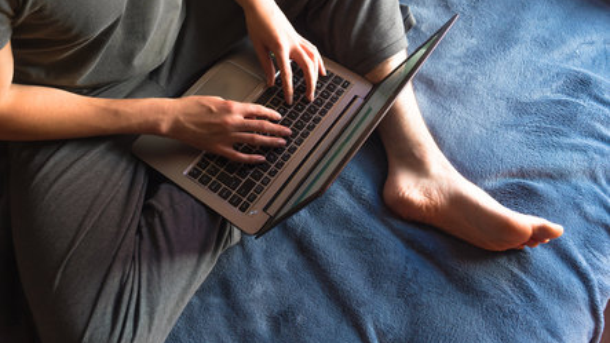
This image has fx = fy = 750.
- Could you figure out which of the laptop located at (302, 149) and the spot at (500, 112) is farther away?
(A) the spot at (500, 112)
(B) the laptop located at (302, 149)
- (A)
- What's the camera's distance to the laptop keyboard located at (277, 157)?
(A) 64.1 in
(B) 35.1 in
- (B)
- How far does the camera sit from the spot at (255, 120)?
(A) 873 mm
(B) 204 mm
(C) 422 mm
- (A)
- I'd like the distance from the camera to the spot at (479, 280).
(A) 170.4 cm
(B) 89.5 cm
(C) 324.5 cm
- (B)
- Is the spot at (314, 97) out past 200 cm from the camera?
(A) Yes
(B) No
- (B)
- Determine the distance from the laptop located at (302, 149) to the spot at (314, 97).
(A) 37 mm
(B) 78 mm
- (B)
